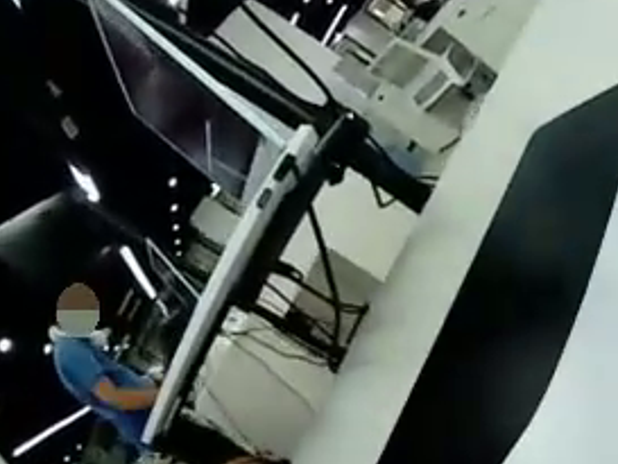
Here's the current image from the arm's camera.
Report the depth value at the spot at pixel (580, 204). In mm, please. A rough figure will do. Just the number. 203
does the spot at pixel (428, 433) sit closer to the lens than the spot at pixel (610, 417) does no
Estimate the distance that separates the spot at pixel (284, 100) and the spot at pixel (428, 433). In mm, please. A rough figure will do. Just the number. 382
Find the distance between the spot at pixel (284, 100) and the camera. In mm, please. A rough figure will do. Just the number. 496
I'd like to know the distance between the spot at pixel (535, 114) and the spot at pixel (610, 417). In mm, please. A rough figure will do. Just the number. 284
If I'm looking through this camera, how far away is the spot at pixel (524, 406), in mm? A rough figure will do. Just the number. 156
What's the depth of the spot at pixel (598, 449) in this frame, in mm? A rough figure will do. Just the number. 109
